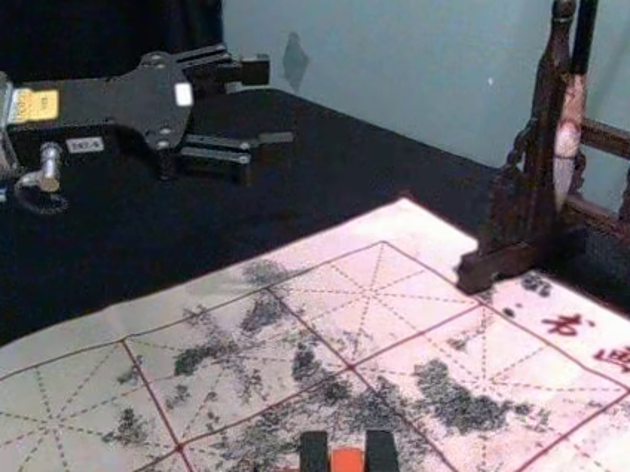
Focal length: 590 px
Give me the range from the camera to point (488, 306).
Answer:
35.3 centimeters
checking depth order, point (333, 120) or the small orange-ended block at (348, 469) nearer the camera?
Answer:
The small orange-ended block at (348, 469)
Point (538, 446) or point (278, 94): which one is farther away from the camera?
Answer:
Point (278, 94)
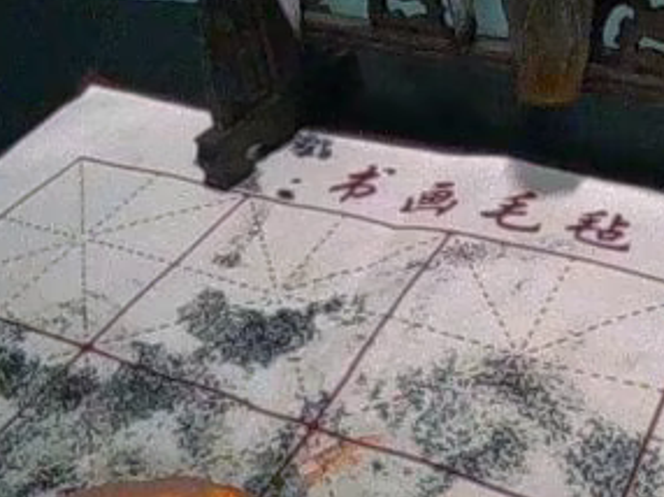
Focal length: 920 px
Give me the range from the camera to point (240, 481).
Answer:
28.4 centimeters
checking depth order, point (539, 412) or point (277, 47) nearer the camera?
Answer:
Point (539, 412)
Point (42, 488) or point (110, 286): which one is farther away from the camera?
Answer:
Point (110, 286)
